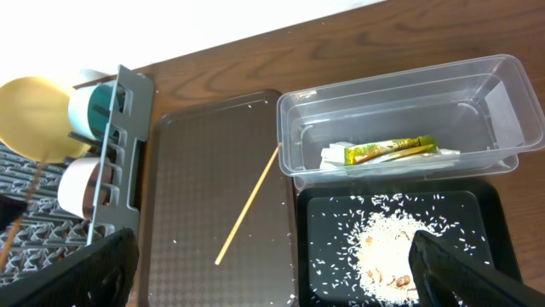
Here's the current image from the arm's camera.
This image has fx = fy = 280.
What is the depth value of the green-and-yellow wrapper near 360,153?
=> 42.7 centimeters
The gripper tips — how far from the black tray near 470,192?
=> 41.7 centimeters
Please report the left/right offset of the green-and-yellow wrapper near 360,153 from the gripper.
=> 13.8 centimeters to the right
